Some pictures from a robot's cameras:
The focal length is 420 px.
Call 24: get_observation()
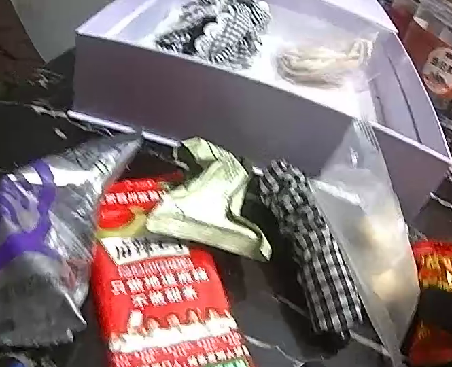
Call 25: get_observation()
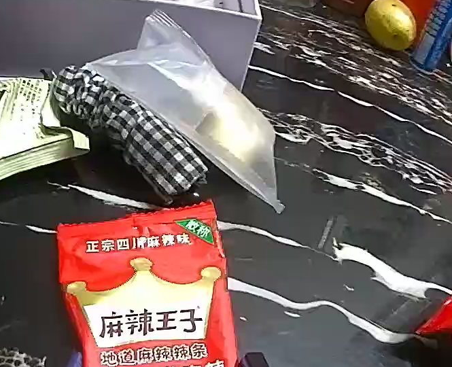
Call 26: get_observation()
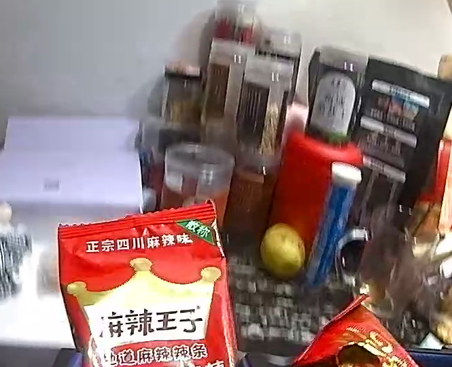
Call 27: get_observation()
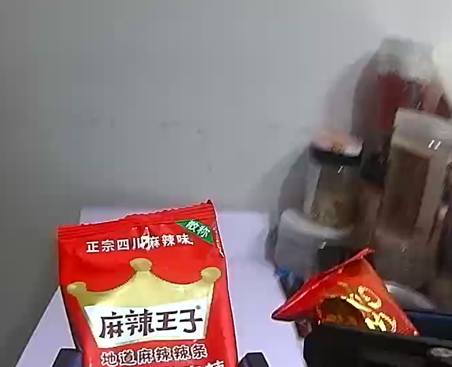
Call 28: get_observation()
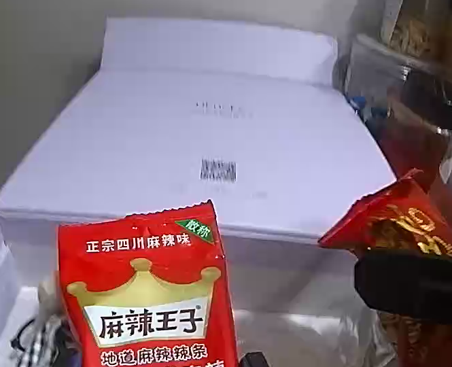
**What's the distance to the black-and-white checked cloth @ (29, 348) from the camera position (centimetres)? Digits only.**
12.7

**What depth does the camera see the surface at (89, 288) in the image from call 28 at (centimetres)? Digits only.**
12.4

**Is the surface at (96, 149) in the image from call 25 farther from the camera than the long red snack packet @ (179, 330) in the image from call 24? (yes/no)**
yes

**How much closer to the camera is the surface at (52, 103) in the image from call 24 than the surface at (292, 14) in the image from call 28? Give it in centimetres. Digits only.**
13.1

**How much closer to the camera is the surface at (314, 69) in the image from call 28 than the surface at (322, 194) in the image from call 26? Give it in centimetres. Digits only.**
10.3

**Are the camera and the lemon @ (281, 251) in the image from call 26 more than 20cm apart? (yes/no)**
yes

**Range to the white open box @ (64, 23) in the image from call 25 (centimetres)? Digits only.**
19.9

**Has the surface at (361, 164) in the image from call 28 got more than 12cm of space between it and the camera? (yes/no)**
yes

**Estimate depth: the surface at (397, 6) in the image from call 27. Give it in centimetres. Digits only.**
40.7

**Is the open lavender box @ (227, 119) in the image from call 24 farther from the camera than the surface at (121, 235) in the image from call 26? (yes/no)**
yes

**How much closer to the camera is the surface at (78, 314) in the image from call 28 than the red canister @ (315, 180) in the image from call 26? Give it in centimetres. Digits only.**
36.9

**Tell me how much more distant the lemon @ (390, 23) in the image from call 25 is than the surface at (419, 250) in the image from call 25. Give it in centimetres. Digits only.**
16.9

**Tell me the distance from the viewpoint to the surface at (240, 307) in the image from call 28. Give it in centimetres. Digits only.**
21.5

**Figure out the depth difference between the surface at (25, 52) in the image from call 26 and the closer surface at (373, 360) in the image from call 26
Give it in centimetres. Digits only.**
48.4

